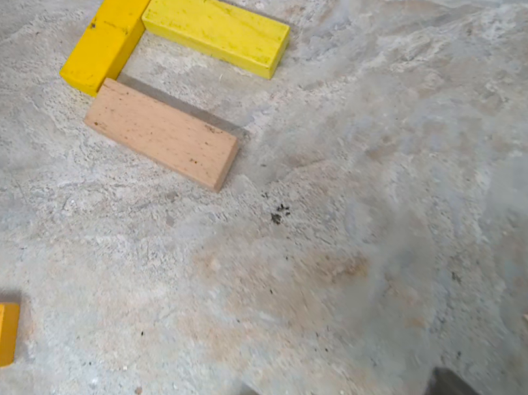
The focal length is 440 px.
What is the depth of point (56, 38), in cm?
31.1
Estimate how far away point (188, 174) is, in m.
0.24
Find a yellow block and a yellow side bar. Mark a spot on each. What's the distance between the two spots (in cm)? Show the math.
Yellow block: at (114, 31), depth ≈ 28.4 cm
Yellow side bar: at (210, 26), depth ≈ 27.3 cm
Difference in the image plane ≈ 6.2 cm
Depth difference = 28.4 - 27.3 = 1.1 cm
Total distance = √(difference in the image plane² + depth difference²) = √(6.2² + 1.1²) = 6.3 cm
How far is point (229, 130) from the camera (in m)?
0.26
